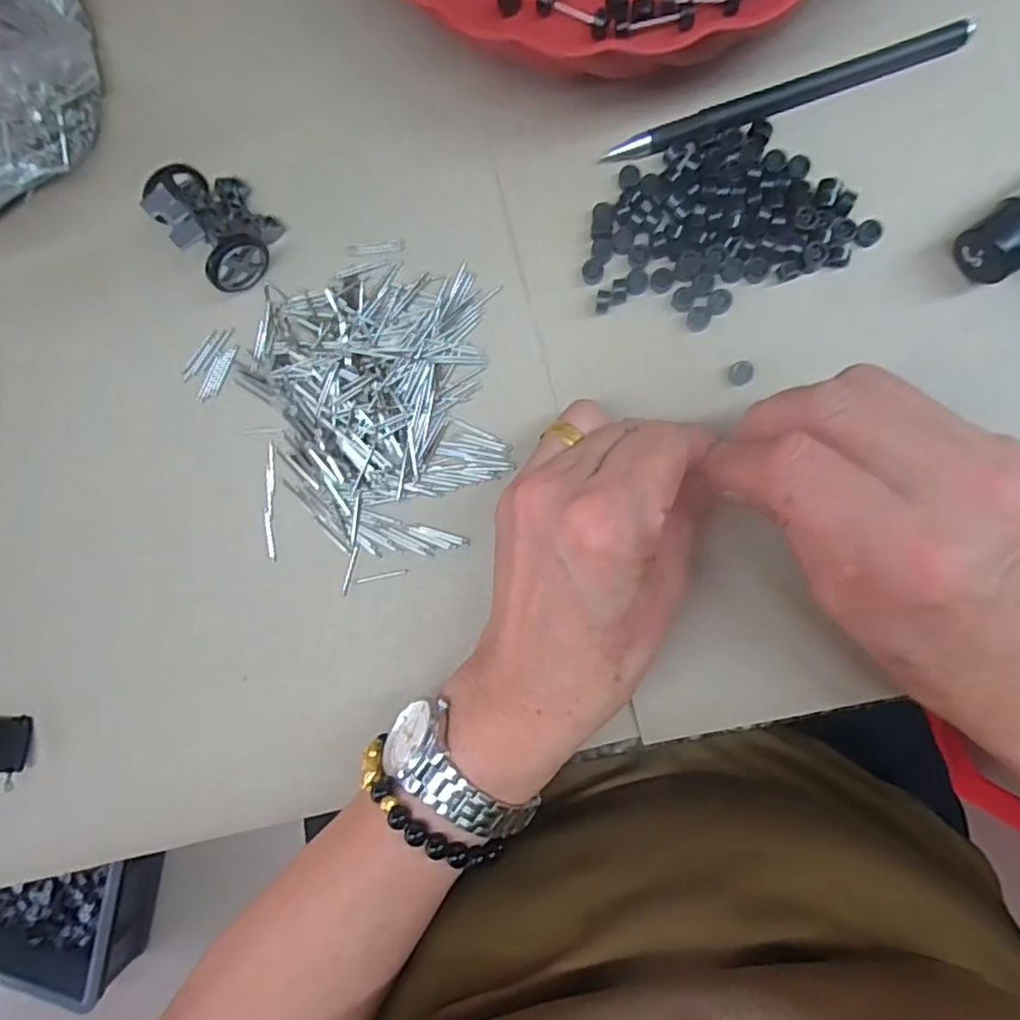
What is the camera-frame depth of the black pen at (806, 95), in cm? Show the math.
Edge pixels: (600, 161), (974, 31)
Physical span across the view ≈ 15.4 cm
Apparent span = √((974 − 600)² + (161 − 31)²) = 396 px
Focal length ≈ 620 px
Distance from the camera = focal length × physical span ÷ apparent span = 620 × 15.4 ÷ 396 = 24.1 cm
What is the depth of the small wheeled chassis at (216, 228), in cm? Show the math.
Edge pixels: (159, 168), (263, 277)
Physical span across the view ≈ 6.4 cm
Apparent span = √((263 − 159)² + (277 − 168)²) = 151 px
Distance from the camera = focal length × physical span ÷ apparent span = 620 × 6.4 ÷ 151 = 26.3 cm
